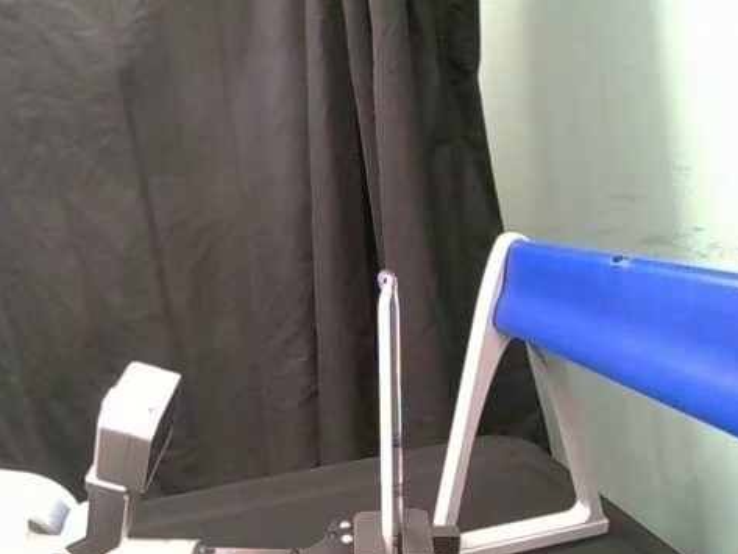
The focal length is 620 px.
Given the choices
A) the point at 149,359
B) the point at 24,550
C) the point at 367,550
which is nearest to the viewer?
the point at 367,550

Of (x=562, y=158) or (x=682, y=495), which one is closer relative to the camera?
(x=682, y=495)

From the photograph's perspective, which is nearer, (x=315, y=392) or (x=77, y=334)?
(x=315, y=392)

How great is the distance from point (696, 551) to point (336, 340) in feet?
2.079

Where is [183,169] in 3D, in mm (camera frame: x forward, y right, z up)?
(1179, -356, 206)

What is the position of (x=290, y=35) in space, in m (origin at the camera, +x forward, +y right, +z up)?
(1.095, -0.137, 0.424)

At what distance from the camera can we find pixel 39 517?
343 millimetres

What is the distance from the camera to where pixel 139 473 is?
10.03 inches

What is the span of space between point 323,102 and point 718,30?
1.843 ft

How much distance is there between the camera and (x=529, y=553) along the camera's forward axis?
1.709ft

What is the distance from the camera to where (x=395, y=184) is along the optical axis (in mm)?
899

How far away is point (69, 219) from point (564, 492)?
1051mm

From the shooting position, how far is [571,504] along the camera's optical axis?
59.0cm

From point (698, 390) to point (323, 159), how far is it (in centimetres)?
81.7

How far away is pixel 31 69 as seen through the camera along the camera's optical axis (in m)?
1.181

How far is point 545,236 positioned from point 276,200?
1.675 feet

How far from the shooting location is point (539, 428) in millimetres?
1131

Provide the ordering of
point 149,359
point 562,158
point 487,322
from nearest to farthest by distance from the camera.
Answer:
point 487,322 < point 562,158 < point 149,359

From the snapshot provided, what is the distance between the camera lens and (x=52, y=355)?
1.260 metres

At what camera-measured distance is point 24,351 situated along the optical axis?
1.264 meters

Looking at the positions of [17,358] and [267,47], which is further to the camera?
[17,358]

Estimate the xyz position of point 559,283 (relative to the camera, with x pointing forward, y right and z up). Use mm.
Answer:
(411, 126, -4)

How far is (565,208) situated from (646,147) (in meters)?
0.234
